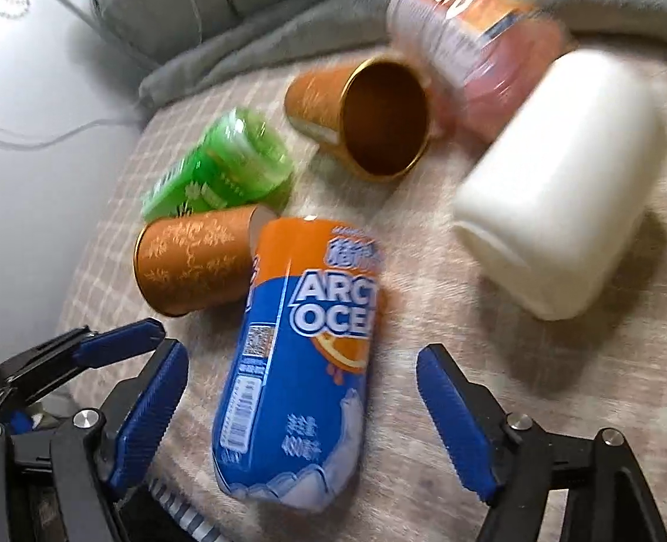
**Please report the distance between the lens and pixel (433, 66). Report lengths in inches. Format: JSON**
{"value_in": 6.6}

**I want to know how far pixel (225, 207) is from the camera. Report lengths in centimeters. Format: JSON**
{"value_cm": 26.0}

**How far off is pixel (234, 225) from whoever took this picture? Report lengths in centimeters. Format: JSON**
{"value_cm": 20.6}

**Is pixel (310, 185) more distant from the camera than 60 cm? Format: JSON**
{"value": false}

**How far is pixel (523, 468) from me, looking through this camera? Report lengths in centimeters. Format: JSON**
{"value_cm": 6.2}

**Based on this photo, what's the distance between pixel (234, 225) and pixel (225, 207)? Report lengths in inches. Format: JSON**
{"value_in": 2.4}

